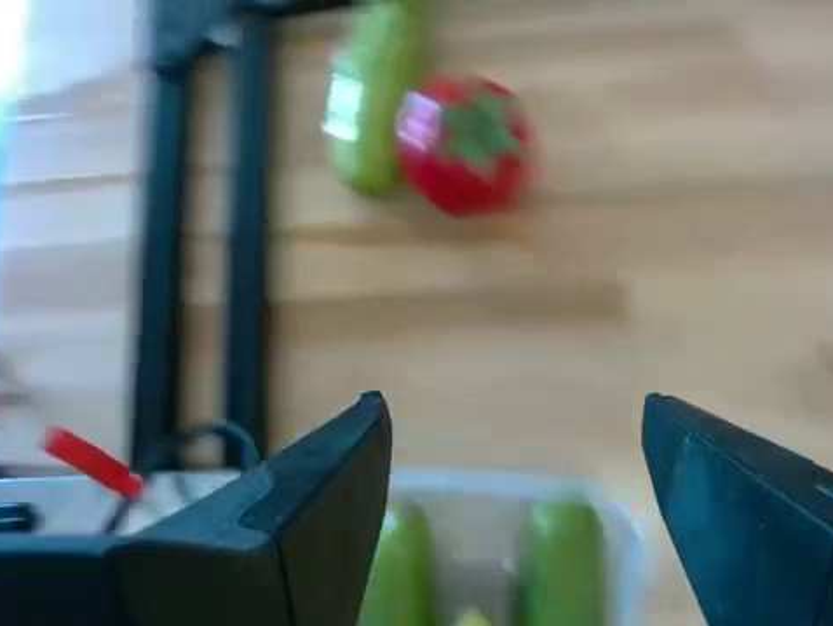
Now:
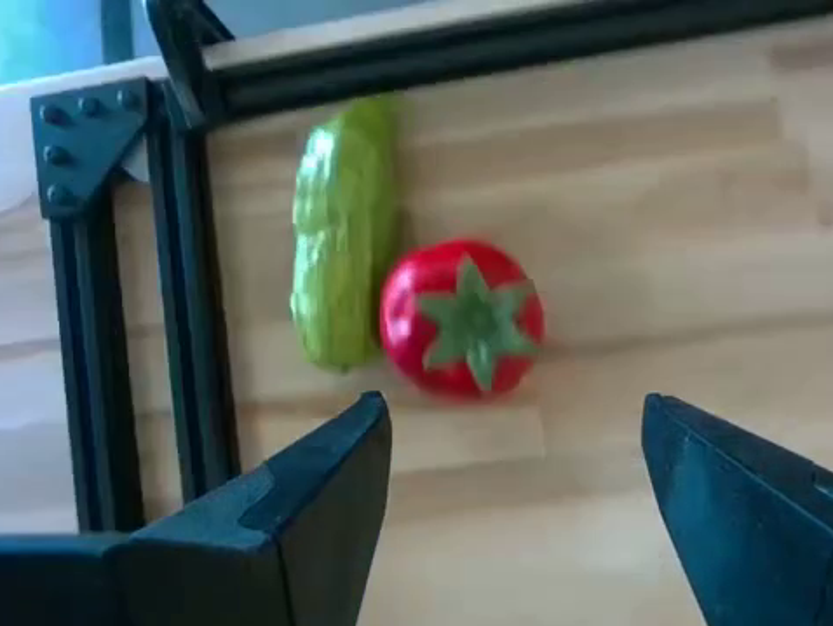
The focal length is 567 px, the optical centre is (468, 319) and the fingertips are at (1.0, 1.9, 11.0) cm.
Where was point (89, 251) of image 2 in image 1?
[179, 101]
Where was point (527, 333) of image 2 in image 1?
[518, 140]
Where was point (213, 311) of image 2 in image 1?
[266, 155]
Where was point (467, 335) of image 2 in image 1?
[477, 140]
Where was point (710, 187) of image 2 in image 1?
[678, 79]
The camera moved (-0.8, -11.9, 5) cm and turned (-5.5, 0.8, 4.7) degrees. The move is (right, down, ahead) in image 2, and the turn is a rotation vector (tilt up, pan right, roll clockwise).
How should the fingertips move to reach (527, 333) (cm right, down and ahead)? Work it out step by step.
Same point in image 1: (518, 140)
Lens distortion: small
With the camera's turn undone = (518, 140) rotated by (5.5, -0.8, -4.7) degrees = (494, 75)
Shift in y = 75 - 333 = -258 px
Pixels from centre = 75 - 319 = -244 px
Depth = (focal length * move down - pixels from centre * move ahead) / shift = (567 * (-11.9) - (-244) * 5) / (-258) = (-6747.3 - (-1220)) / (-258) = -5527.3 / (-258) = 21.4 cm
Right of the camera = (x - centre x) * depth / focal length = (527 - 468) * 21.4 / 567 = 2.2 cm
Down from the camera = (y - centre y) * depth / focal length = (333 - 319) * 21.4 / 567 = 0.5 cm
Offset = (right, down, depth) - fingertips = (2.2, 0.5, 21.4) - (1.0, 1.9, 11.0) = (1.2, -1.4, 10.4) cm
Would the fingertips close on that exact spot? no
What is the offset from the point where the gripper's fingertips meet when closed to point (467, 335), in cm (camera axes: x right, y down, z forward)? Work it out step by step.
Same point in image 1: (477, 140)
Lens distortion: small
With the camera's turn undone = (477, 140) rotated by (5.5, -0.8, -4.7) degrees = (452, 78)
Shift in y = 78 - 335 = -257 px
Pixels from centre = 78 - 319 = -241 px
Depth = (focal length * move down - pixels from centre * move ahead) / shift = (567 * (-11.9) - (-241) * 5) / (-257) = (-6747.3 - (-1205)) / (-257) = -5542.3 / (-257) = 21.6 cm
Right of the camera = (x - centre x) * depth / focal length = (467 - 468) * 21.6 / 567 = 0.0 cm
Down from the camera = (y - centre y) * depth / focal length = (335 - 319) * 21.6 / 567 = 0.6 cm
Offset = (right, down, depth) - fingertips = (0.0, 0.6, 21.6) - (1.0, 1.9, 11.0) = (-1.0, -1.3, 10.6) cm
Would the fingertips close on that exact spot? no
